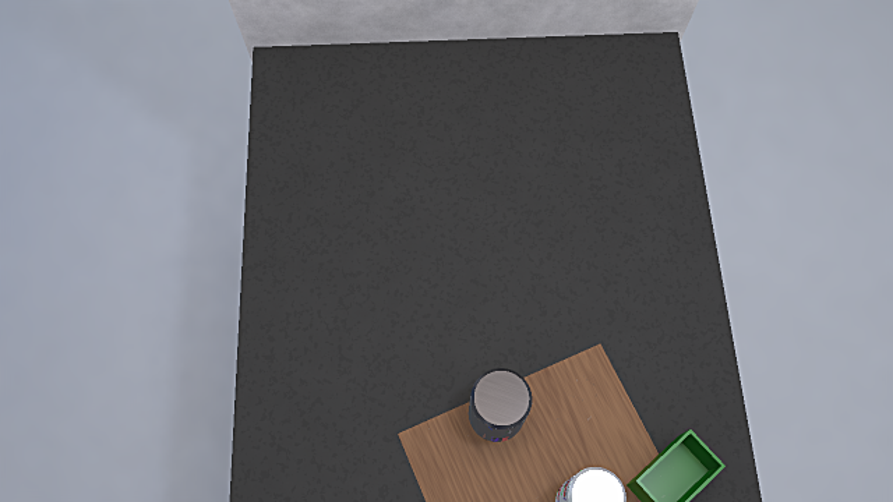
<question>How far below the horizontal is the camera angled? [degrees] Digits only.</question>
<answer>69</answer>
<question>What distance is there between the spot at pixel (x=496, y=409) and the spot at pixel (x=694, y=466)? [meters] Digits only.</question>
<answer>0.29</answer>
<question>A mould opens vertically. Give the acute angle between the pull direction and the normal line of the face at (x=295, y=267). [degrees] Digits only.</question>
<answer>0</answer>
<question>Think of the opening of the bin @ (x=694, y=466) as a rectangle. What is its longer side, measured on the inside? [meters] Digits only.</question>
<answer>0.09</answer>
